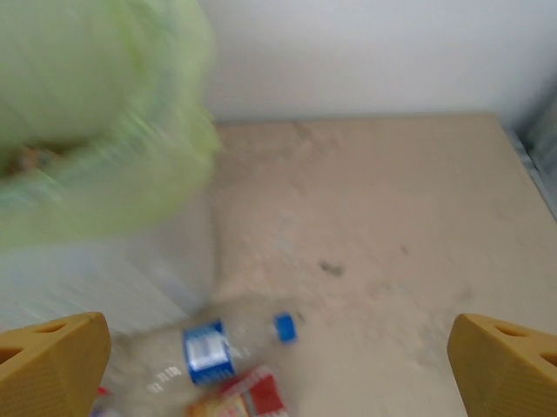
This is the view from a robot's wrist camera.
Query: Does the gap between the lens and the blue-capped bottle at pixel (207, 352) exceed 18 inches?
Result: nope
Query: Does the gap between the lens and the spot at pixel (502, 140) exceed 10 inches?
Result: yep
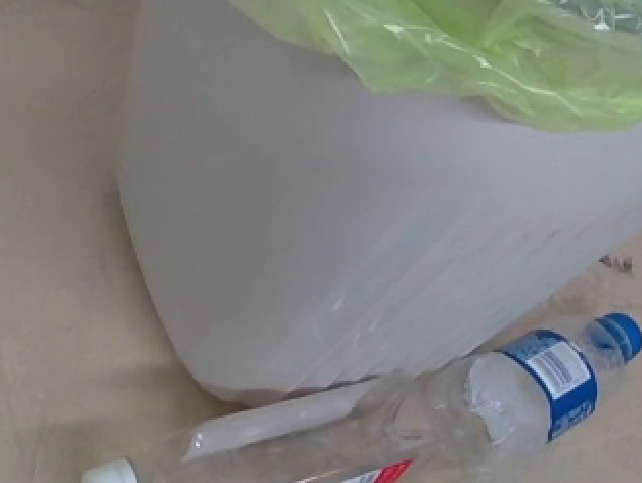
Query: Does the gap between the lens and the spot at pixel (510, 138) exceed 4 inches?
Result: yep
Query: Does the gap between the lens and the blue-labelled long bottle at pixel (555, 383) exceed 7.2 inches?
Result: yep
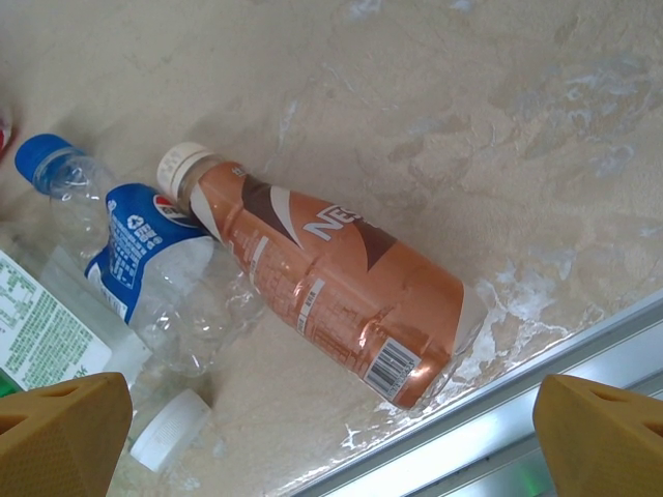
Query: Does the gap between the lens and the brown bottle at pixel (332, 300) exceed 2.6 inches?
Result: yep
Query: Does the gap between the lens and the spot at pixel (483, 162) exceed 10 inches?
Result: nope
